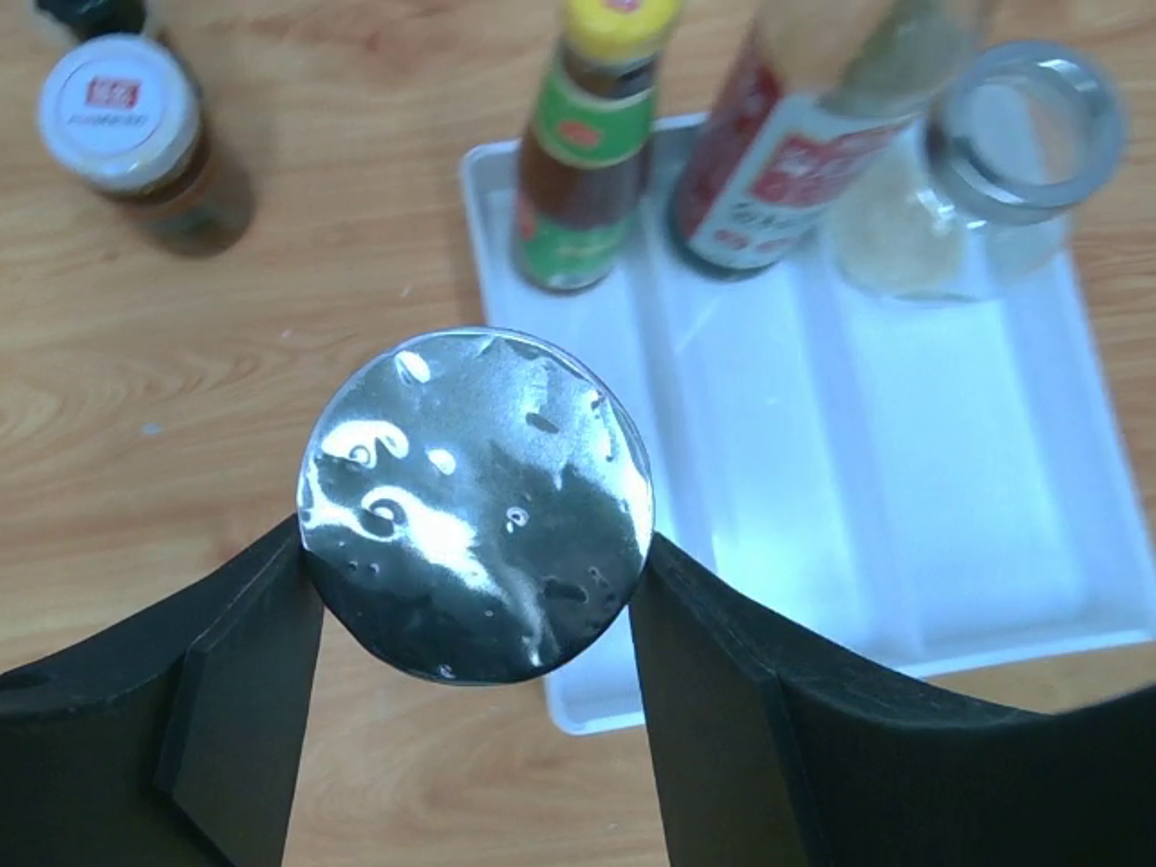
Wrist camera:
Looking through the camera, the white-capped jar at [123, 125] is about 31.0 cm away.
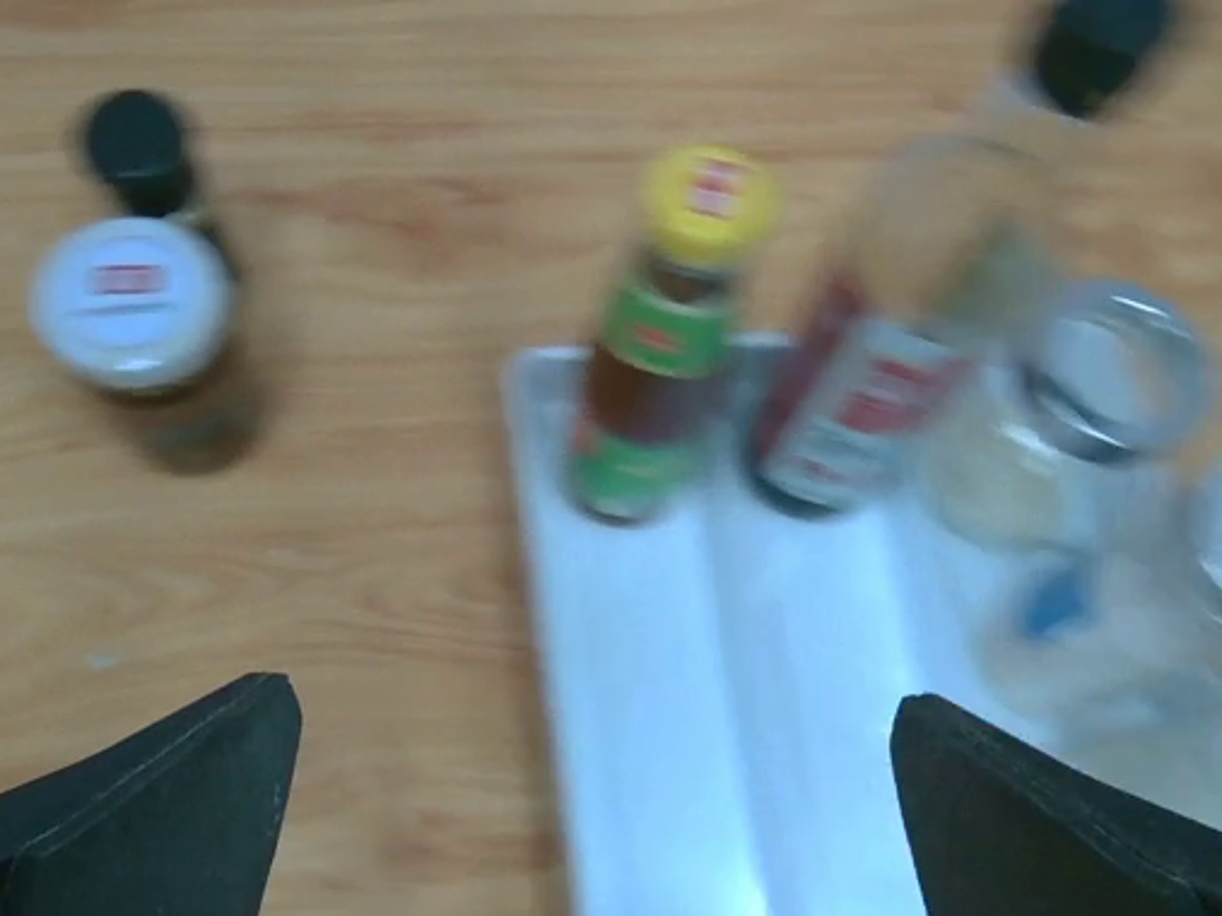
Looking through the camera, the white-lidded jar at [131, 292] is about 35.5 cm away.
